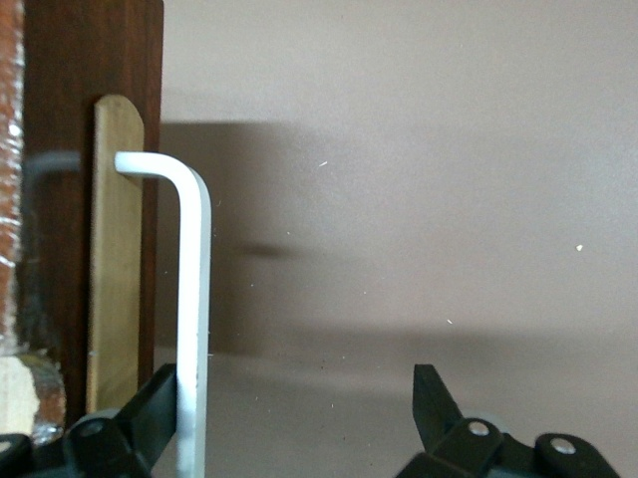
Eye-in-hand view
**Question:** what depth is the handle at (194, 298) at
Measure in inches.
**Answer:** 5 inches

